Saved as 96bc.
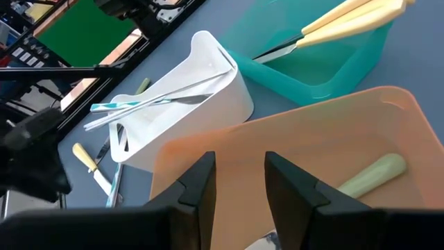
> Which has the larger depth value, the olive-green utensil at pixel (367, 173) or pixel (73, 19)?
pixel (73, 19)
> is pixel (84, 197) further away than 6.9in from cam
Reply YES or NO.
YES.
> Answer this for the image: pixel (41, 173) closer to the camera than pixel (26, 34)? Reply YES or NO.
YES.
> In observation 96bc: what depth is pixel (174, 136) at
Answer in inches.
11
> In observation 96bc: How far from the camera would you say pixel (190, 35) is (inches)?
20
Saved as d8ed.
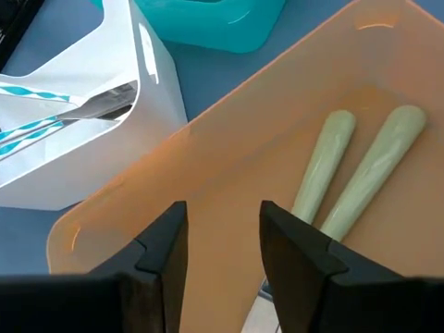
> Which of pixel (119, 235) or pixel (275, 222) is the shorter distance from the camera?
pixel (275, 222)
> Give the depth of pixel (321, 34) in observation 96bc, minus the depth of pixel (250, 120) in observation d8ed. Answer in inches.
2
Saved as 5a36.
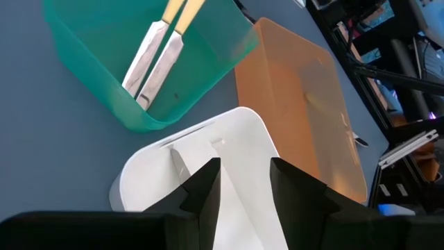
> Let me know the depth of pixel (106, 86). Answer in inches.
7
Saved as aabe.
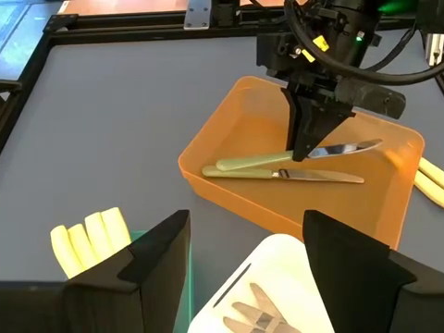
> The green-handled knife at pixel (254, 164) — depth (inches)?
16
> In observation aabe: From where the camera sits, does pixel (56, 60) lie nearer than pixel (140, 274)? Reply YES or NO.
NO.
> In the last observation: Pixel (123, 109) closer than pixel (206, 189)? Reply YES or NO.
NO.
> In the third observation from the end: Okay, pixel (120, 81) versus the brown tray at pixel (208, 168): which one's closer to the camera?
brown tray at pixel (208, 168)
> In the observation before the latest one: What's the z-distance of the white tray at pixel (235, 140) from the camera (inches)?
9
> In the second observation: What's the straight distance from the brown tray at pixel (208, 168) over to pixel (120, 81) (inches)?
6
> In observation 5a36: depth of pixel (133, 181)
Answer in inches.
8
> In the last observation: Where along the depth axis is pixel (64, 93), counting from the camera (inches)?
21
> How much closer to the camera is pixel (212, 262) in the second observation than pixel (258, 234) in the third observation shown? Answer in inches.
2
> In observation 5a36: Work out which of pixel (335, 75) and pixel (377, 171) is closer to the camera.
pixel (335, 75)
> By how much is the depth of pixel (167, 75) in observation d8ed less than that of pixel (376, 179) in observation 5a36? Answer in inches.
11
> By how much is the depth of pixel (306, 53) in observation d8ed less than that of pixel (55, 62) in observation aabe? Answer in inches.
16
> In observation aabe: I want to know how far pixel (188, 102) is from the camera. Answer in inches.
20
